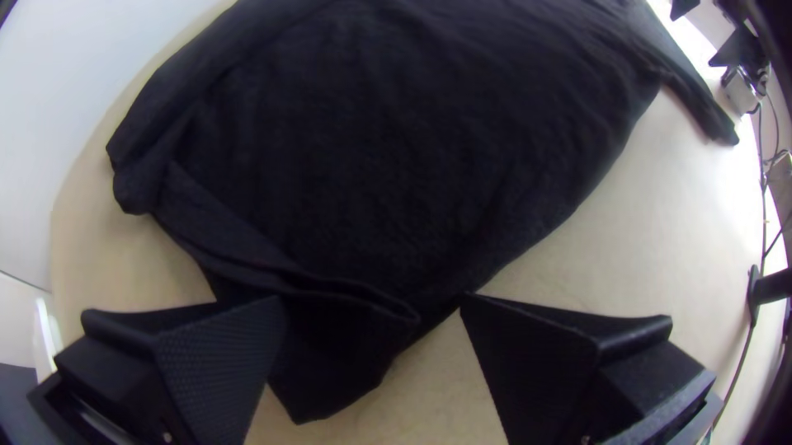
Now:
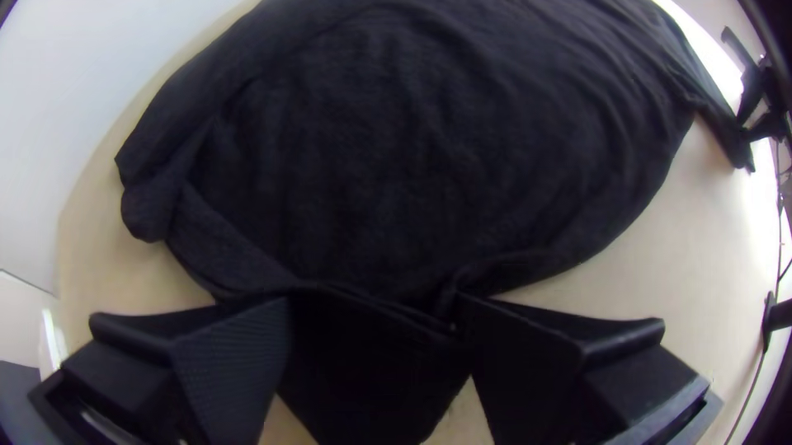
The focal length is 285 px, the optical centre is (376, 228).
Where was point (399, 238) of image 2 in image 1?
[354, 213]
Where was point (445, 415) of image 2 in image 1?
[397, 366]
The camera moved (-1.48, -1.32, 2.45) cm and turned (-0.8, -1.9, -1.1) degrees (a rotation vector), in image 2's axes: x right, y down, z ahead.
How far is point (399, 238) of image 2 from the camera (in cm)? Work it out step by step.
In image 1: (354, 213)
Lens distortion: small
With the camera's turn undone = (354, 213) rotated by (0.8, 1.9, 1.1) degrees = (364, 209)
Shift in x = 364 − 399 = -35 px
Pixels from centre = 364 − 376 = -12 px
Depth = (focal length × move right − pixels from centre × move ahead) / shift = (285 × (-1.48) − (-12) × 2.45) / (-35) = (-421.8 − (-29.4)) / (-35) = -392.4 / (-35) = 11.2 cm
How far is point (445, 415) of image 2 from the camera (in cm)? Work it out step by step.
In image 1: (397, 366)
Lens distortion: too large to triangulate
Estimated depth ≈ 9.1 cm
